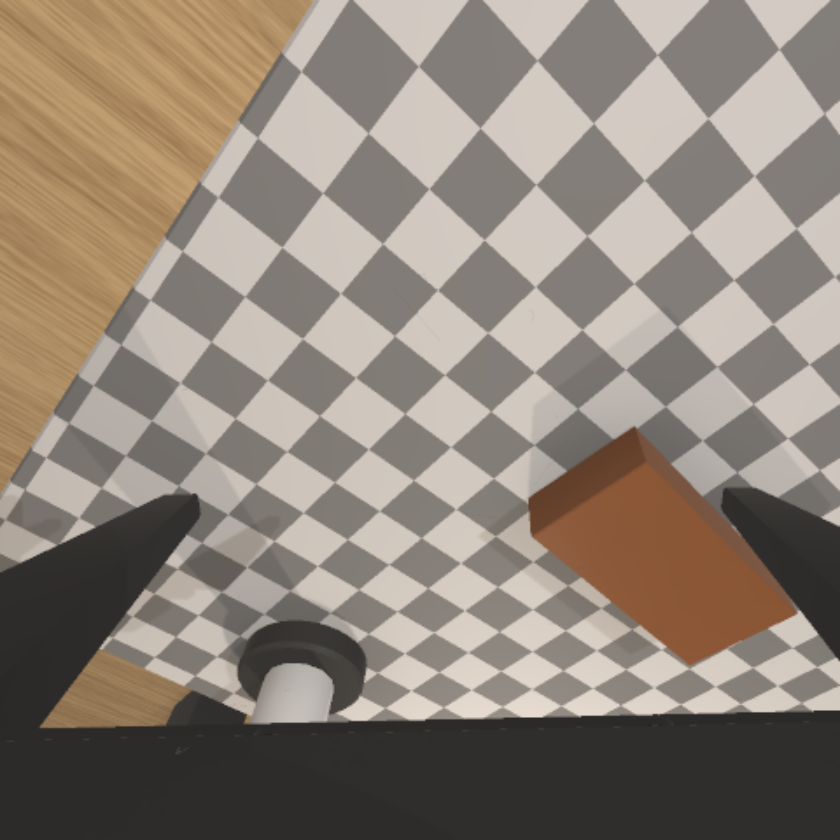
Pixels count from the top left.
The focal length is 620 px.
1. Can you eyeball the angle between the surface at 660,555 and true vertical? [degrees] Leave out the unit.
90
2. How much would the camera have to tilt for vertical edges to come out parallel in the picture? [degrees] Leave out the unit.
56
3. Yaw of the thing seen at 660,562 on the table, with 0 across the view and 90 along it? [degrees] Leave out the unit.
44
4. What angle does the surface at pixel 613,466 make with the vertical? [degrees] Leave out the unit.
0
